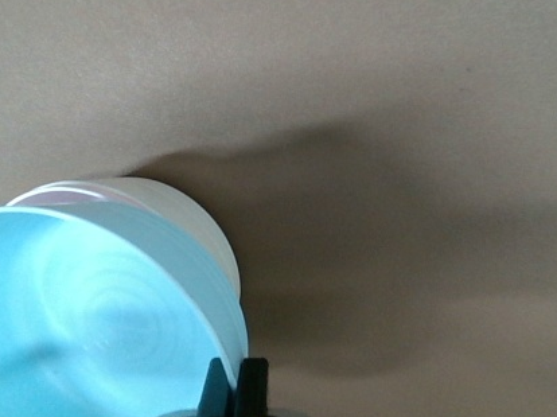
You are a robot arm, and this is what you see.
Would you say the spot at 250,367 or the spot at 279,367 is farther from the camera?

spot at 279,367

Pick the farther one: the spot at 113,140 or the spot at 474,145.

spot at 113,140

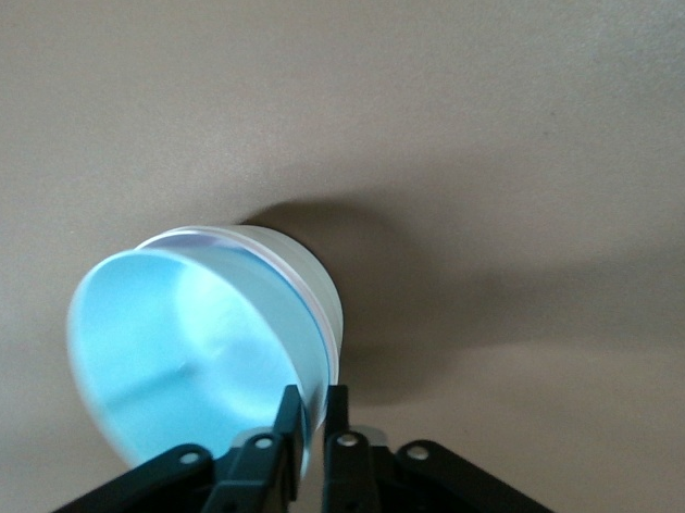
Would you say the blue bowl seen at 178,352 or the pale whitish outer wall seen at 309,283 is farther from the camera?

blue bowl

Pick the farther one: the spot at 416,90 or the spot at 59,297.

spot at 59,297

